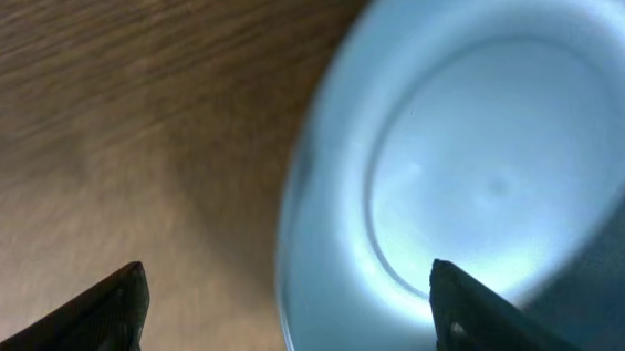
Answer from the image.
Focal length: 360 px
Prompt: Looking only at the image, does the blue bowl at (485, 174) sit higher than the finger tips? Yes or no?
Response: Yes.

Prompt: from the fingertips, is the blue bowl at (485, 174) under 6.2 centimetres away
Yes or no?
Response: No.

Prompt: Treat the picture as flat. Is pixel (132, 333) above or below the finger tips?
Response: Below.

